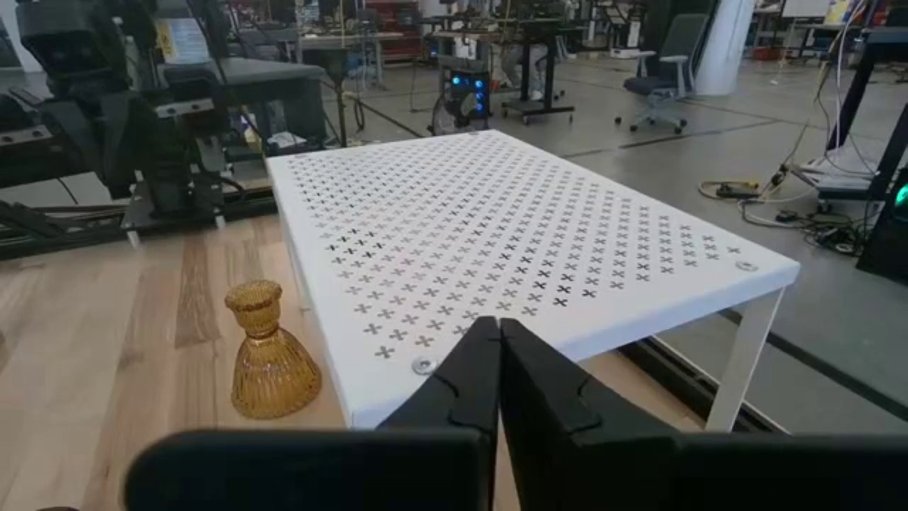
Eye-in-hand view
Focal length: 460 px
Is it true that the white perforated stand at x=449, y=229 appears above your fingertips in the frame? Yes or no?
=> Yes
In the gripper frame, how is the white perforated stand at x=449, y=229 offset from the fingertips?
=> 1.5cm to the left, 2.1cm down and 15.6cm forward
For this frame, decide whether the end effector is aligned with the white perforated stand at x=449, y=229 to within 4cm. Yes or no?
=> Yes
